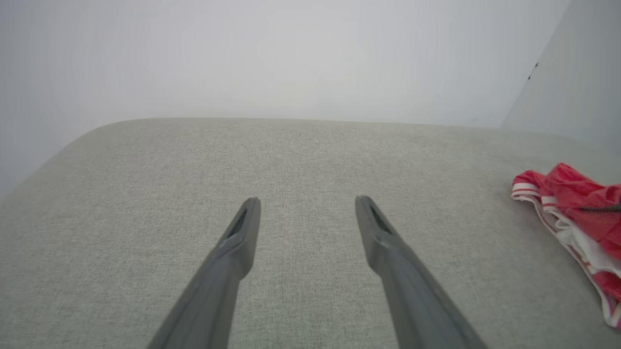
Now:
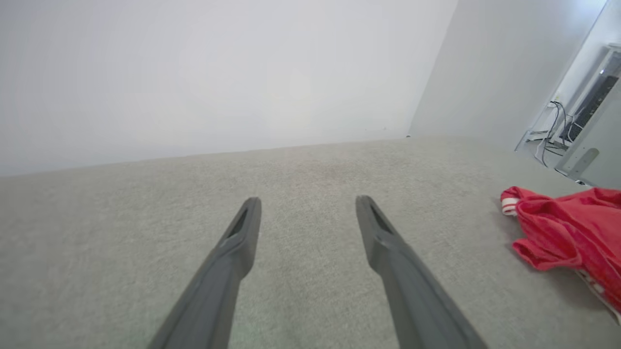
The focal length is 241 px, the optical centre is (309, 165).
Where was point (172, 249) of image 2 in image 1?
[311, 159]
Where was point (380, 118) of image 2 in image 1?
[469, 110]
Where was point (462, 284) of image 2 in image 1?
[503, 215]
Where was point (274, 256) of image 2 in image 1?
[369, 173]
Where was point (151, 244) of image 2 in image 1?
[299, 155]
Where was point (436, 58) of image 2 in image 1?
[540, 55]
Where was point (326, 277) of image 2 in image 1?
[402, 189]
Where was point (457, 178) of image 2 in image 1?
[530, 160]
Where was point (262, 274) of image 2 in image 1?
[362, 179]
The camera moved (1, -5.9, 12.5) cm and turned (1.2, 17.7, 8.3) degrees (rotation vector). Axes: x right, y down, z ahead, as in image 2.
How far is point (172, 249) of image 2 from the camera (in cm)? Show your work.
Same point in image 1: (311, 159)
Lens distortion: small
Without the rotation = (311, 159) rotated by (-1.2, -17.7, -8.3) degrees = (234, 169)
Parallax in y = 169 - 249 = -80 px
Pixels from centre = 169 - 165 = 4 px
Depth = (focal length · move down - pixels from centre · move ahead) / parallax = (241 · (-5.9) - 4 · 12.5) / (-80) = (-1421.9 - 50) / (-80) = -1471.9 / (-80) = 18.4 cm
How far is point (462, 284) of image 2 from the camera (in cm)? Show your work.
Same point in image 1: (503, 215)
Lens distortion: small
Without the rotation = (503, 215) rotated by (-1.2, -17.7, -8.3) degrees = (407, 192)
Parallax in y = 192 - 284 = -92 px
Pixels from centre = 192 - 165 = 27 px
Depth = (focal length · move down - pixels from centre · move ahead) / parallax = (241 · (-5.9) - 27 · 12.5) / (-92) = (-1421.9 - 337.5) / (-92) = -1759.4 / (-92) = 19.1 cm
